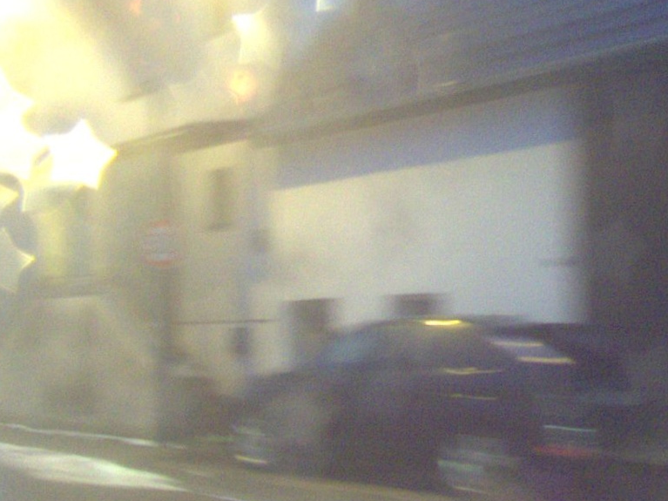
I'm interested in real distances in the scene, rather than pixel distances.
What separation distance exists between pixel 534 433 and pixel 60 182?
868 centimetres

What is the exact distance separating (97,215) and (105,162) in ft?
2.33

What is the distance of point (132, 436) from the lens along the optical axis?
421 inches

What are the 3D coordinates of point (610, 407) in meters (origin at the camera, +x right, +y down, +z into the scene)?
(2.15, 1.19, 6.68)

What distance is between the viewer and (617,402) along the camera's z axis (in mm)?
6748

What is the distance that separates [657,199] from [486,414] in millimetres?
2916

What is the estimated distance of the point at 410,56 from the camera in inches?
66.7

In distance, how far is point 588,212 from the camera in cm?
864

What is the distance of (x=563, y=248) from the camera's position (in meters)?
8.96

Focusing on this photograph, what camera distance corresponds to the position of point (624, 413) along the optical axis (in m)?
6.75

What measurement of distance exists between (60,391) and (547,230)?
714cm

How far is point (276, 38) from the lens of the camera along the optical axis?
1.51 meters

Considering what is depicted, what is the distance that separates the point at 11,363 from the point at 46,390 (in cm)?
95

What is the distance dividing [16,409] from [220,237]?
4114 mm

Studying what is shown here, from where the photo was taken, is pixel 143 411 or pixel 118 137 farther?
pixel 118 137

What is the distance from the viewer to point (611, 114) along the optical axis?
8469 mm

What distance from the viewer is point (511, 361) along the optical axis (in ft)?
21.6

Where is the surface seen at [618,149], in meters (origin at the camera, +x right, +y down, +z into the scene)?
(2.76, -0.94, 8.46)

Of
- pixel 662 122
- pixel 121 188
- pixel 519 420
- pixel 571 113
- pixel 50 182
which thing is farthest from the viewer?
pixel 50 182

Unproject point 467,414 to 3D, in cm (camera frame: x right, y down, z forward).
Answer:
(108, 129, 696)

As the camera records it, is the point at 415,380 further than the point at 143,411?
No

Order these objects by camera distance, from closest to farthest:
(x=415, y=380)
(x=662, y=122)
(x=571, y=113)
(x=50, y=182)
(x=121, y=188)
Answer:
(x=415, y=380), (x=662, y=122), (x=571, y=113), (x=121, y=188), (x=50, y=182)

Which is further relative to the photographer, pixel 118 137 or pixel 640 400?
pixel 118 137
